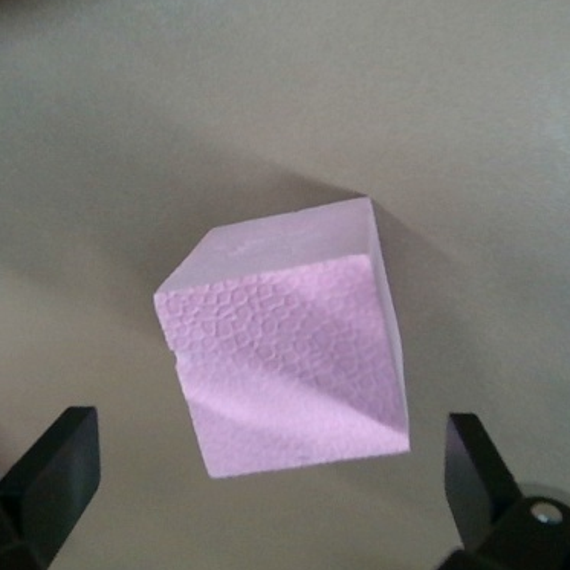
From the wrist camera's point of view, how high or low is the pink cube at (285,358) relative to the gripper's aim?

The pink cube at (285,358) is 0.025 m up.

Find the left/right offset of the pink cube at (285,358) relative to the tips of the gripper.

0.003 m to the right, more or less.

